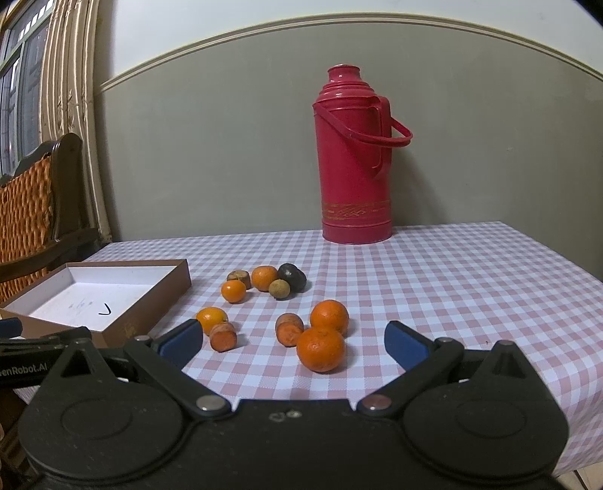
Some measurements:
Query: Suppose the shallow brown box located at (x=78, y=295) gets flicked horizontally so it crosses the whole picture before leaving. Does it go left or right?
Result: Right.
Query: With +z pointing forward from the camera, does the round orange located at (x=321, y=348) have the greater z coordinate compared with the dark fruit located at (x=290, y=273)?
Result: No.
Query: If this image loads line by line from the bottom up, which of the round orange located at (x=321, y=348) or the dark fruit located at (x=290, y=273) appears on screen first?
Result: The round orange.
